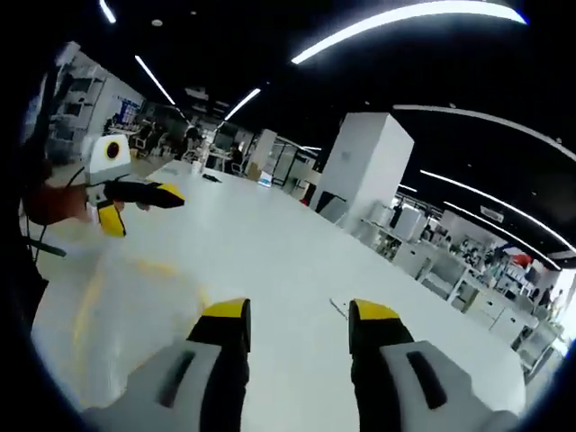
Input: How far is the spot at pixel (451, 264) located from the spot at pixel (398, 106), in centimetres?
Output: 261.7 cm or so.
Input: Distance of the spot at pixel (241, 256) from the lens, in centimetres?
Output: The spot at pixel (241, 256) sits about 46.5 cm away.
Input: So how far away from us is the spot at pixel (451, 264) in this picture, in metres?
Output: Looks like 1.490 m.
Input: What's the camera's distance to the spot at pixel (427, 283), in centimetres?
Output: The spot at pixel (427, 283) sits about 161.9 cm away.
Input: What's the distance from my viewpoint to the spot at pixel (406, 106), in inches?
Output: I'd say 91.7 in.
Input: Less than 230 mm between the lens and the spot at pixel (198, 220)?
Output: nope
